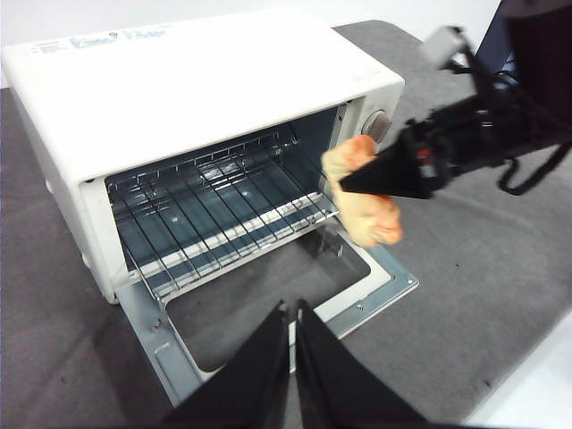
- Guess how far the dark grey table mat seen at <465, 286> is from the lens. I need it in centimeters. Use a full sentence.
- The z-distance from the camera to the dark grey table mat seen at <465, 286> is 53.1 cm.
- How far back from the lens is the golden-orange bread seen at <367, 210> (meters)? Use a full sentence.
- In this image, the depth of the golden-orange bread seen at <367, 210> is roughly 0.371 m.
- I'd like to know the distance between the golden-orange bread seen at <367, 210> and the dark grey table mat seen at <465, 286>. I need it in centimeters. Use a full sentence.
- The 3D distance between the golden-orange bread seen at <367, 210> and the dark grey table mat seen at <465, 286> comes to 24.4 cm.
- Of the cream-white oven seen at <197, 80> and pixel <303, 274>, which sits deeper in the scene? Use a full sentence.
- Seen from the camera, of the cream-white oven seen at <197, 80> and pixel <303, 274> the further one is pixel <303, 274>.
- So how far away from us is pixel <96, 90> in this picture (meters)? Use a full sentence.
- The estimated depth of pixel <96, 90> from the camera is 0.351 m.
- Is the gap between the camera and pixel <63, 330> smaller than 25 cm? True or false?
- false
